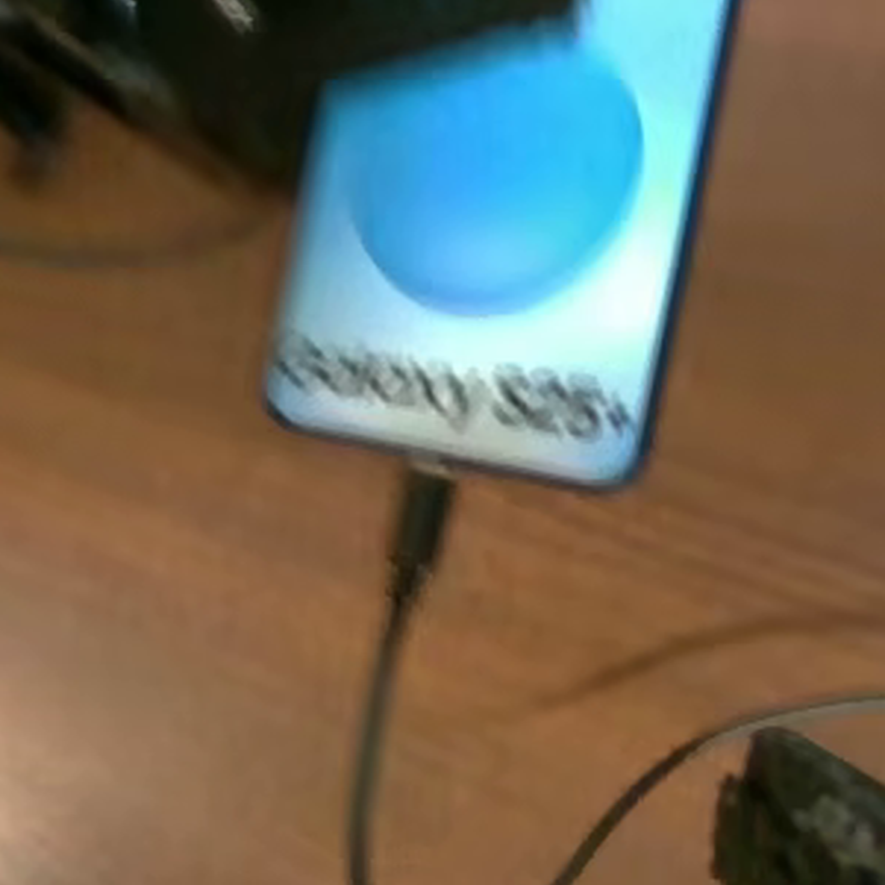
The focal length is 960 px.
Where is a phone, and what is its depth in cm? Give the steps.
Pixel: (504, 174)
Edges: (320, 121), (695, 195)
Apparent size = √((695 - 320)² + (195 - 121)²) = 382 px
Real size ≈ 7.4 cm
Distance = focal length · real size / apparent size = 960 · 7.4 / 382 = 18.6 cm
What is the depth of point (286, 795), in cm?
38.0
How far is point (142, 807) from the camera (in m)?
0.395
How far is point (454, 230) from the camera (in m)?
0.178
